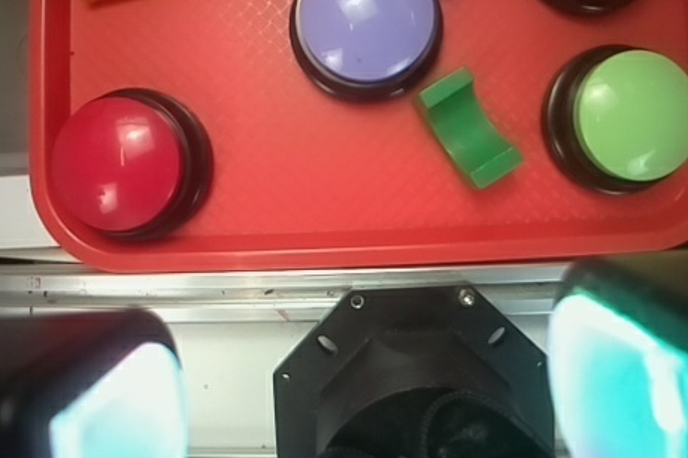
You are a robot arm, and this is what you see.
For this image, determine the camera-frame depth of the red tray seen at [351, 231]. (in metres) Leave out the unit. 0.285
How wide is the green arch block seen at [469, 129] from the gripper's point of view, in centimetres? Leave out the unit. 3.1
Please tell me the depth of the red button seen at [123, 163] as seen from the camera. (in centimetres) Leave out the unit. 24.9
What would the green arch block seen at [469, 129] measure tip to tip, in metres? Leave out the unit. 0.062
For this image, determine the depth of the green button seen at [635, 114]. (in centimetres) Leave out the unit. 25.7
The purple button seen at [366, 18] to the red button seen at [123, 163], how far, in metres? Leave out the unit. 0.146
